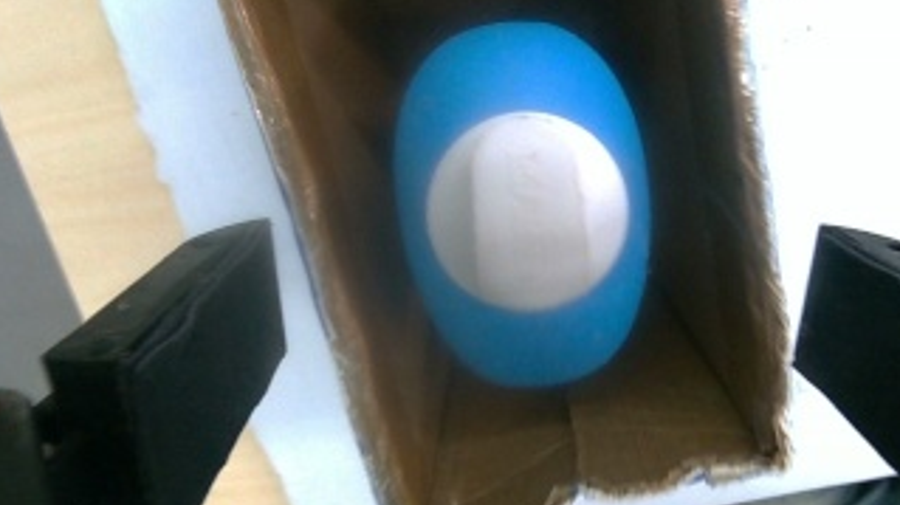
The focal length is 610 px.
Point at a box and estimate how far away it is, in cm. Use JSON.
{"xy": [655, 418], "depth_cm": 16.0}
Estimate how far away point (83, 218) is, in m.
0.327
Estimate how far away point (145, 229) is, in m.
0.325
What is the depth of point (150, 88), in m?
0.300
